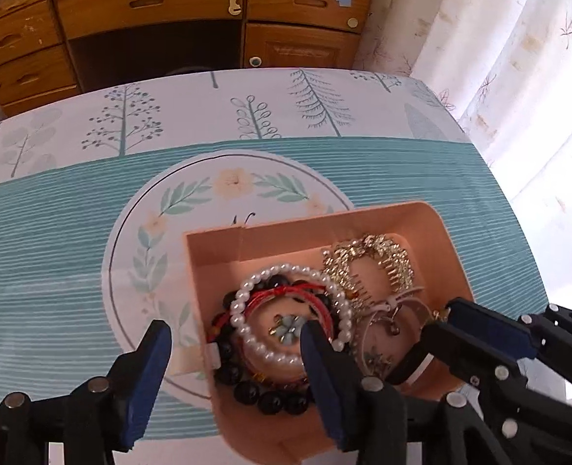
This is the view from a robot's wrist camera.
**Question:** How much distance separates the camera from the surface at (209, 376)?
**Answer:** 125 millimeters

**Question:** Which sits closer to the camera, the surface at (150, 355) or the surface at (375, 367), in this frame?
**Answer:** The surface at (150, 355)

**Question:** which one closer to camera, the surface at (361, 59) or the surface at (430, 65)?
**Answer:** The surface at (430, 65)

